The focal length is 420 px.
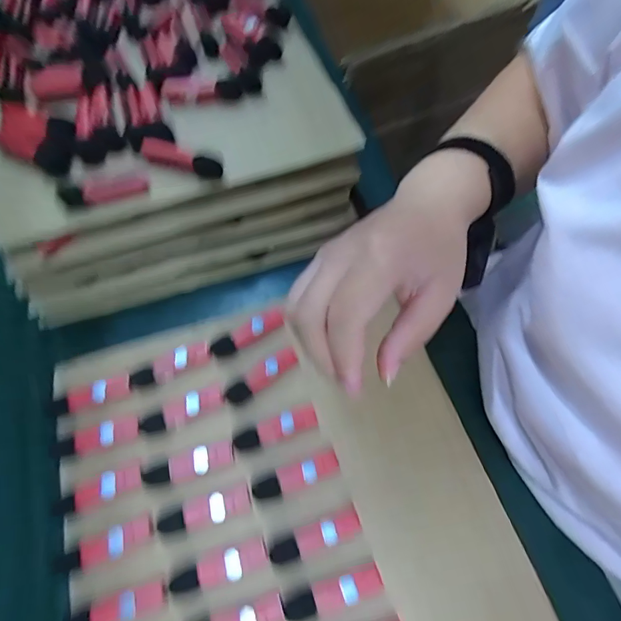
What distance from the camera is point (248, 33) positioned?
1.293ft

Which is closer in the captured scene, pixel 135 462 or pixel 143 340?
pixel 135 462

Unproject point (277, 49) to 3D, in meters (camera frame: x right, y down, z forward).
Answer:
(-0.031, -0.243, 0.388)

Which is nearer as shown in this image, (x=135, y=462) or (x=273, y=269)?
(x=135, y=462)

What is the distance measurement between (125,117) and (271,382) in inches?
9.65

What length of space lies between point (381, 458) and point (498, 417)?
9.2 centimetres

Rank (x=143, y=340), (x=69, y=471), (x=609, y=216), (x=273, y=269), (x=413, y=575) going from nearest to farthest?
(x=609, y=216), (x=413, y=575), (x=69, y=471), (x=143, y=340), (x=273, y=269)

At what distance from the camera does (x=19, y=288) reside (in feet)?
1.075

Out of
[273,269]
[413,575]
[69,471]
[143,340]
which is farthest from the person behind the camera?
[273,269]

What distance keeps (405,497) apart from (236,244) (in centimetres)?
24.4

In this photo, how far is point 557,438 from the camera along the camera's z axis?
0.837 feet

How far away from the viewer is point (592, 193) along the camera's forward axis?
207 mm

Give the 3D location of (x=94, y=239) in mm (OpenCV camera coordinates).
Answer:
(-167, -55, 323)

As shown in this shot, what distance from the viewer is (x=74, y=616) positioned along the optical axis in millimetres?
266

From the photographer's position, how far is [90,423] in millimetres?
319

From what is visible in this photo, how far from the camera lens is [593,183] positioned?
20.6 cm

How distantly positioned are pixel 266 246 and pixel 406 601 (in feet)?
0.941

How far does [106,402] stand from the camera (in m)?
0.323

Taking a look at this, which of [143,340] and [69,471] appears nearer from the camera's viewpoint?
[69,471]

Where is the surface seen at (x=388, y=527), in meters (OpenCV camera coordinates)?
(0.055, 0.151, 0.291)

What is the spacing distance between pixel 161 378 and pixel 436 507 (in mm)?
227

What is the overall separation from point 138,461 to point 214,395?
0.071m

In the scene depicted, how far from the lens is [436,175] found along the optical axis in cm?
27.7
